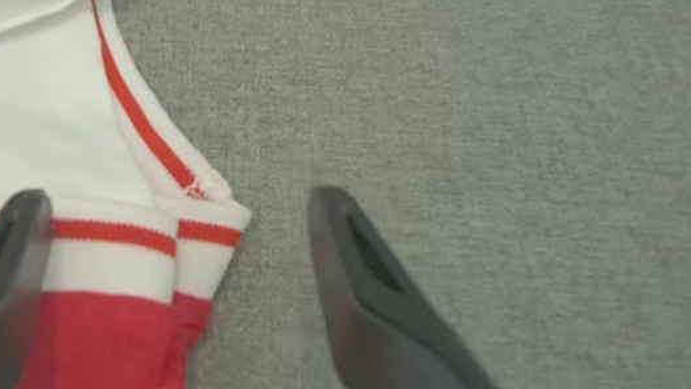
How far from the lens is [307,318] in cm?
12.4

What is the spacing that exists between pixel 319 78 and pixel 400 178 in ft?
0.104

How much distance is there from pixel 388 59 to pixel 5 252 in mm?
113

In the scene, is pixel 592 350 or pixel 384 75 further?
pixel 384 75

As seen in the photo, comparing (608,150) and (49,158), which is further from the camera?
(608,150)

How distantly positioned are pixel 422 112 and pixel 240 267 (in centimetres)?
6.1

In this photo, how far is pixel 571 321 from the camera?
0.462 feet

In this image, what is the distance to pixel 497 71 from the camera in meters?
0.176

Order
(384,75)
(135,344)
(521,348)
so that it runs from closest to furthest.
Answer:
1. (135,344)
2. (521,348)
3. (384,75)

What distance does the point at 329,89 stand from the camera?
15.8 centimetres

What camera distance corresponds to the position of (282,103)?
0.151m

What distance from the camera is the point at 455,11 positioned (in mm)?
186

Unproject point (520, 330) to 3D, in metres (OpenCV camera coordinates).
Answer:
(0.031, 0.025, 0.136)

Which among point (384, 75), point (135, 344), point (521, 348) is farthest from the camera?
point (384, 75)

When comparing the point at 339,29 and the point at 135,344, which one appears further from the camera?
the point at 339,29

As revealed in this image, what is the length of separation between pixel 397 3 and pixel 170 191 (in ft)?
0.303

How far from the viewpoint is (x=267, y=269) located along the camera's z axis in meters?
0.127

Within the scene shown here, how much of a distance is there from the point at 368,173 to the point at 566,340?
0.048 m

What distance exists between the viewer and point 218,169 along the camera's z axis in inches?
5.39

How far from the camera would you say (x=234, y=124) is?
0.145 m

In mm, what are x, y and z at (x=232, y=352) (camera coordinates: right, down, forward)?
(-20, 28, 116)

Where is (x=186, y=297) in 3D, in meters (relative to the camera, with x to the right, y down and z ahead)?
(-0.027, 0.018, 0.113)

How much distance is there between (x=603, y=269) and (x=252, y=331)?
0.073 m
